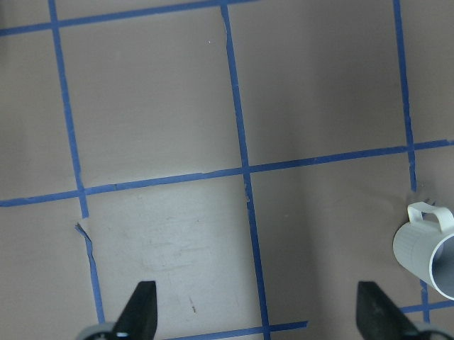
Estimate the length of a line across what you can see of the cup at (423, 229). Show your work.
True span ≈ 10.3 cm
Edges: (423, 202), (423, 280)
Span in the image = 280 − 202 = 78 px
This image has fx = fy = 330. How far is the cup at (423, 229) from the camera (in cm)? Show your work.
Depth = focal length × true span ÷ span in the image = 330 × 10.3 ÷ 78 = 43.6 cm
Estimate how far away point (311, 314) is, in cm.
48.8
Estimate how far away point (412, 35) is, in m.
0.467
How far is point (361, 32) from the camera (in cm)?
46.6
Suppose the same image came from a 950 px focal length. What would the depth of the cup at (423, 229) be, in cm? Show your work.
Depth = focal length × true span ÷ span in the image = 950 × 10.3 ÷ 78 = 125.4 cm
